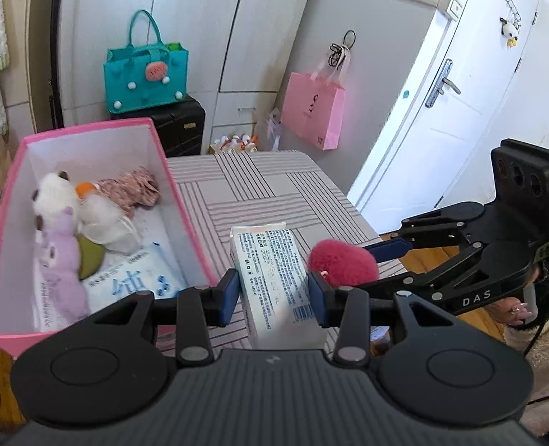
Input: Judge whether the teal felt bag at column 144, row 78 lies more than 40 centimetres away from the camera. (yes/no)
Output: yes
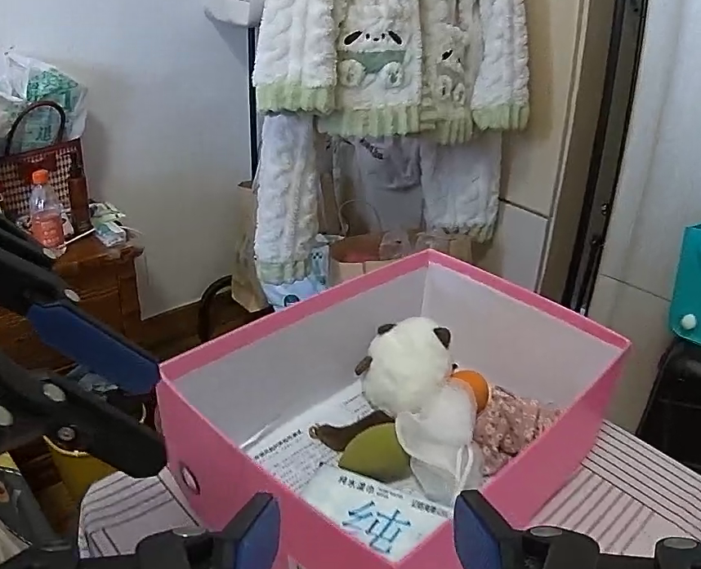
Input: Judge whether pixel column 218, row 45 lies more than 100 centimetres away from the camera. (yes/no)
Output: yes
